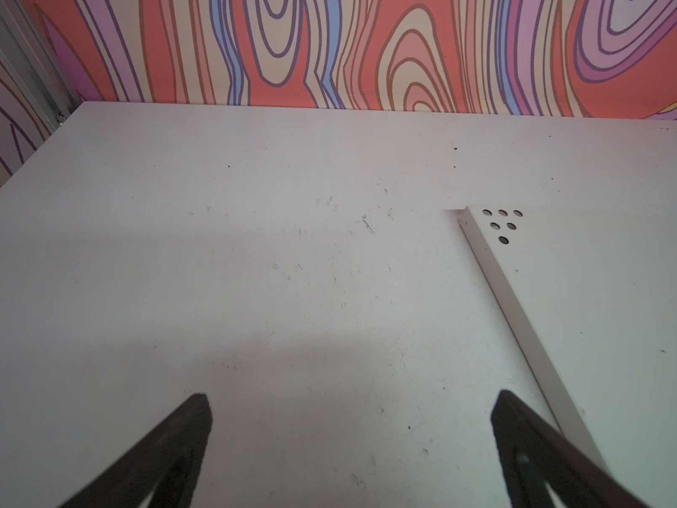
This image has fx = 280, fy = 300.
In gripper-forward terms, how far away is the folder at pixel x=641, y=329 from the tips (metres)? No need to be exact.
about 0.09 m
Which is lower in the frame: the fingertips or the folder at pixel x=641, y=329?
the fingertips
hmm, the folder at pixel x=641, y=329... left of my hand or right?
right
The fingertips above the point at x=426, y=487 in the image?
yes
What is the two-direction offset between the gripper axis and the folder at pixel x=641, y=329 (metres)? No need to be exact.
right 0.20 m and down 0.04 m
